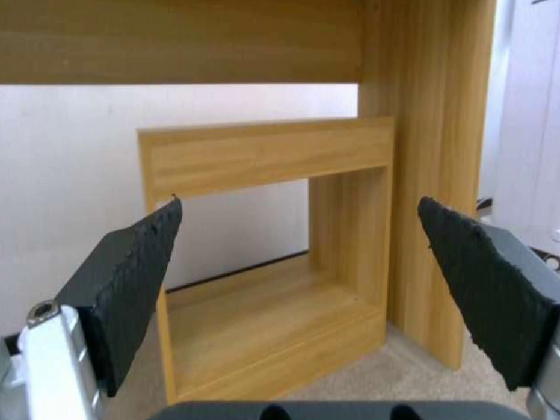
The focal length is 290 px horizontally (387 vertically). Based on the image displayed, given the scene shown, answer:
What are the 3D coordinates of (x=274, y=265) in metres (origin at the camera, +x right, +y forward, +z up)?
(-0.017, 1.041, -0.147)

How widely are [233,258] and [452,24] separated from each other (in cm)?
84.1

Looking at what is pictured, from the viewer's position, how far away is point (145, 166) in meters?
0.487

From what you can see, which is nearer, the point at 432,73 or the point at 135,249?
the point at 135,249

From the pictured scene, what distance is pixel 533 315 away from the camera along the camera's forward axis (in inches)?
3.01

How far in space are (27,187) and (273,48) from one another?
0.733 m

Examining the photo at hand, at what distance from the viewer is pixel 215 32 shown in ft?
2.181

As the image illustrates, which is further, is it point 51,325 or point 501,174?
point 501,174

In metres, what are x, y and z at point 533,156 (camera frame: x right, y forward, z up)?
(0.924, 1.061, 0.145)

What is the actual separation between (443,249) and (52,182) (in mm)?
1009

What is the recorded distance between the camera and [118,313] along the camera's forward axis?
76 mm

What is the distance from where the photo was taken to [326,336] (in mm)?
719

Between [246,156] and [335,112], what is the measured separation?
2.445 feet

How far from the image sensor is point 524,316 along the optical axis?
79mm

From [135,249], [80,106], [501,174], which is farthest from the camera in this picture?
[501,174]

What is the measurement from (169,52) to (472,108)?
2.083 feet

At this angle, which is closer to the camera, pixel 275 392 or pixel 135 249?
pixel 135 249

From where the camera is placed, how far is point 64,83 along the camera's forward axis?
573 millimetres

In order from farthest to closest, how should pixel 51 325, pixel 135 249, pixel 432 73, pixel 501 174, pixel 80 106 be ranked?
pixel 501 174, pixel 80 106, pixel 432 73, pixel 135 249, pixel 51 325

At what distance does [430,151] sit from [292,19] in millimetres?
410

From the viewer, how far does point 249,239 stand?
1117mm

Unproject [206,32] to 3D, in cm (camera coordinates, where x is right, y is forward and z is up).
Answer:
(-16.5, 65.7, 30.0)

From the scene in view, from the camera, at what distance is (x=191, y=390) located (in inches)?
23.08
